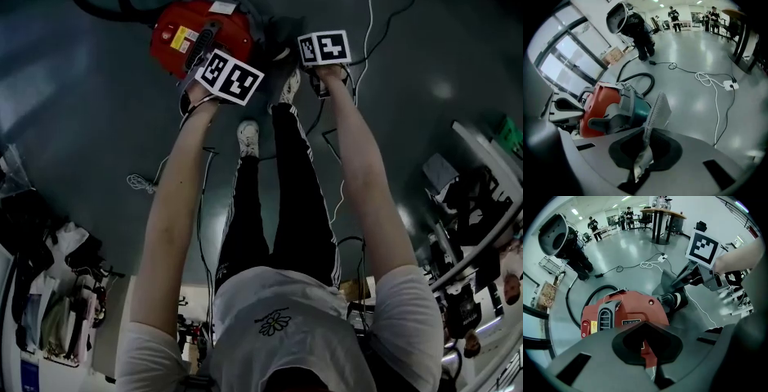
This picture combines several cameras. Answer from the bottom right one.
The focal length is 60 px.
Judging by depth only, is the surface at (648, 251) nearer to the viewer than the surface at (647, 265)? No
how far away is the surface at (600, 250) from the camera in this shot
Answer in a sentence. The range from the camera to the surface at (600, 250) is 40.3 in.
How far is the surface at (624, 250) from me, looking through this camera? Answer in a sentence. Measured from the camera, the surface at (624, 250) is 37.6 in away.
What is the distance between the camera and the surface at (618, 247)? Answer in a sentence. The distance from the camera to the surface at (618, 247) is 39.8 in.
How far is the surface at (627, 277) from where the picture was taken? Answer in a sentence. The surface at (627, 277) appears at a camera distance of 26.5 in.
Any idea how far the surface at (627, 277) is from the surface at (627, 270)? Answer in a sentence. The surface at (627, 270) lies at a distance from the surface at (627, 277) of about 5.0 in.
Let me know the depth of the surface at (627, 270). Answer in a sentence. The distance from the camera to the surface at (627, 270) is 28.5 in.
